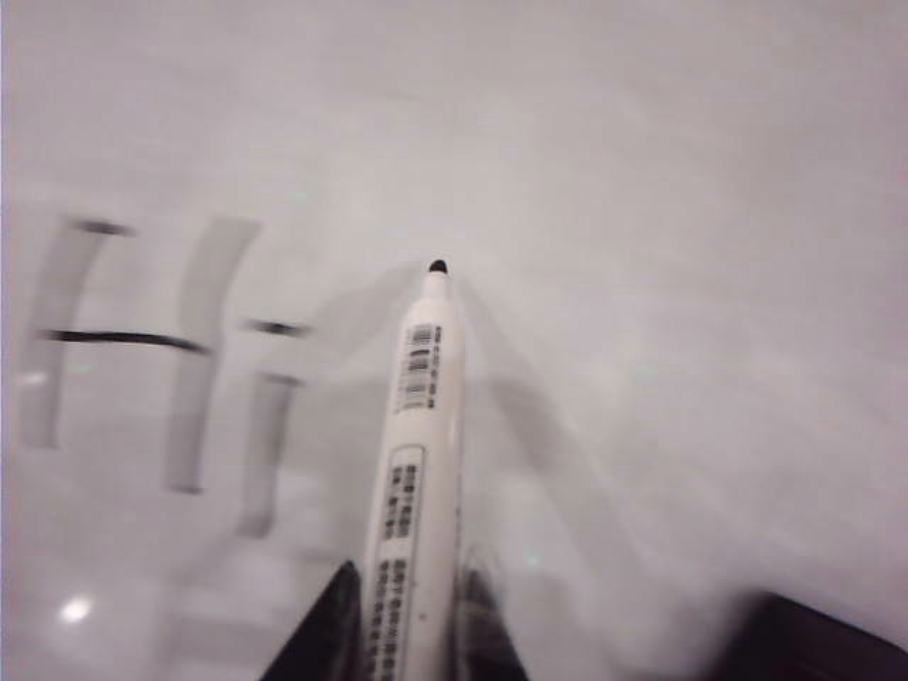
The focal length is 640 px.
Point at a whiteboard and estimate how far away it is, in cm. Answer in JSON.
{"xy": [683, 284], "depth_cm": 16.7}
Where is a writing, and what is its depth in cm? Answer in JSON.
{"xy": [156, 342], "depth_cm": 19.6}
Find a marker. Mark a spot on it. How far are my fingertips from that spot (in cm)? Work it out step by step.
Where the fingertips would meet: pixel (401, 589), depth ≈ 9.6 cm
Marker: pixel (413, 467), depth ≈ 10.8 cm
Ahead = object depth - fingertip depth = 10.8 - 9.6 = 1.2 cm
Right of the fingertips ≈ 0.1 cm
Down from the fingertips ≈ -1.6 cm
Straight-line distance = sqrt(ahead^2 + right^2 + down^2) = sqrt(1.2^2 + 0.1^2 + (-1.6)^2) = 2.0 cm
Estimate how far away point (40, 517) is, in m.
0.226
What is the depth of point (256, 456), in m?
0.203
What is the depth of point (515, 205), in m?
0.167
